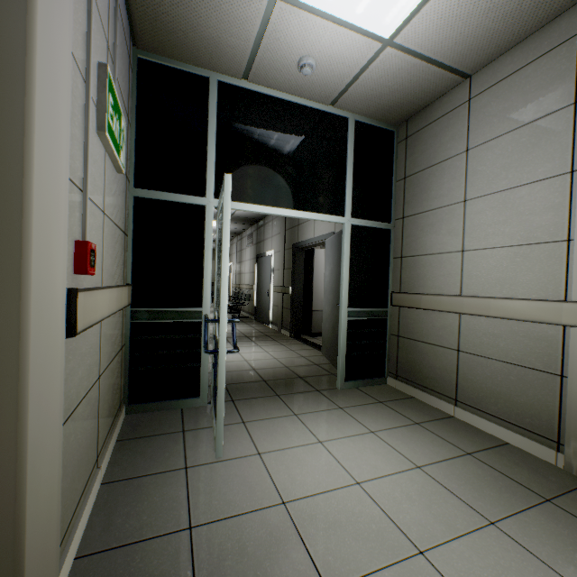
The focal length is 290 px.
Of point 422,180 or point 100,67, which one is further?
point 422,180

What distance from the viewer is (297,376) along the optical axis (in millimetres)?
3895

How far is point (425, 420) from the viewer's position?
107 inches

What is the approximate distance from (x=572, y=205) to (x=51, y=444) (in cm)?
320

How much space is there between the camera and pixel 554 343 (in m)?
2.12

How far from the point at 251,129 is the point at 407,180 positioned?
1936 mm

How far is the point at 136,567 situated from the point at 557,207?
331cm

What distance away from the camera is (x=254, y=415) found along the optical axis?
2.71 meters

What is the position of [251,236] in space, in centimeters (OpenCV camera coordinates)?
(-132, -187, 1040)

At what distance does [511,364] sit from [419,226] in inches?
65.7

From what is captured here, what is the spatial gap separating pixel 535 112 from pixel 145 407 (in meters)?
4.14

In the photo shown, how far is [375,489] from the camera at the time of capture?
1.77 metres

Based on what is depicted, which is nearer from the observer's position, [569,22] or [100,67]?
[100,67]

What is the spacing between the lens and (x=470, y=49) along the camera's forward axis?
2455 millimetres

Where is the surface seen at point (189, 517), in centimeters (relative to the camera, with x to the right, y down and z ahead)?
(-52, 120, 151)

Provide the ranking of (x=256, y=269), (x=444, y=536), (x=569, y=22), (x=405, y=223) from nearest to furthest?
(x=444, y=536), (x=569, y=22), (x=405, y=223), (x=256, y=269)

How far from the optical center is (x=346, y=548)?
136 centimetres

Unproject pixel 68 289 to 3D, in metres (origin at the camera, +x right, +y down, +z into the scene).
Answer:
(-0.80, 0.00, 1.05)

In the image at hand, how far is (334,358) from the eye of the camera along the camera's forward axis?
431 centimetres

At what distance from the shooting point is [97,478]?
1.65 metres

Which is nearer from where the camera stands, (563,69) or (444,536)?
(444,536)

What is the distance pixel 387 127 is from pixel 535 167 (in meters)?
1.86

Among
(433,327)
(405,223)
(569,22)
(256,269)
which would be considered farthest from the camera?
(256,269)
